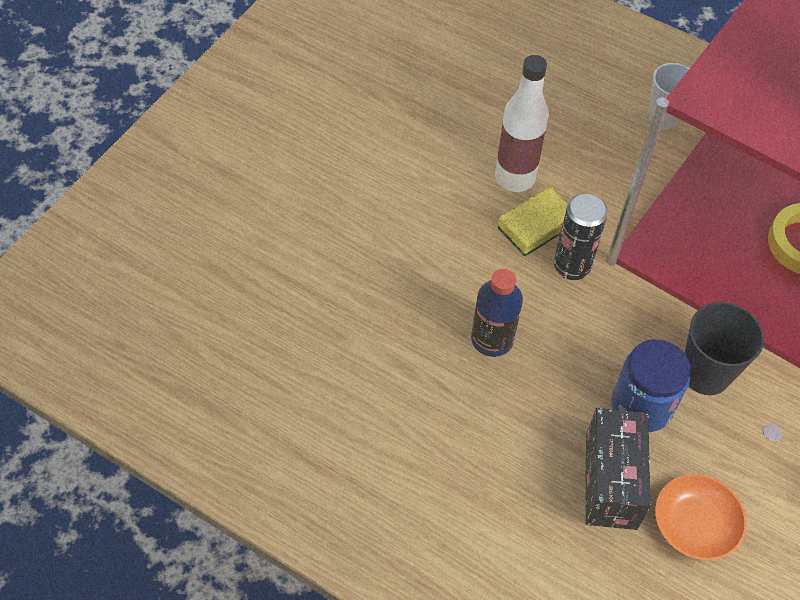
**Question:** Quick one: depth of the jar at (653, 382) in m?
**Answer:** 1.38

**Question:** Quick one: depth of the bottle at (497, 314) in m?
**Answer:** 1.43

**Question:** Quick one: depth of the point at (753, 239) in m?
**Answer:** 1.61

**Question:** Quick one: depth of the can at (580, 236) in m?
**Answer:** 1.49

